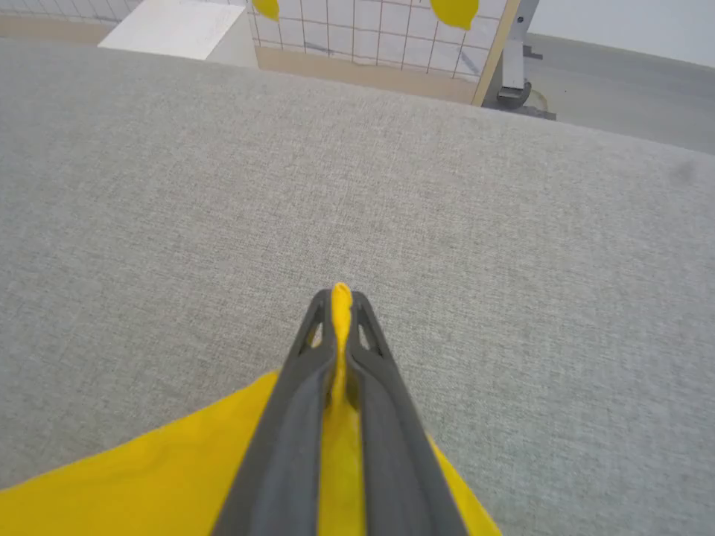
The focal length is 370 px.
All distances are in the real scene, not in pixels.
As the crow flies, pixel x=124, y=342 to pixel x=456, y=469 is 132 millimetres.
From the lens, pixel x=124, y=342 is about 138 millimetres away.
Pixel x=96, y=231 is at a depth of 163 millimetres.
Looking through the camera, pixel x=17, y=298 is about 145 millimetres away.
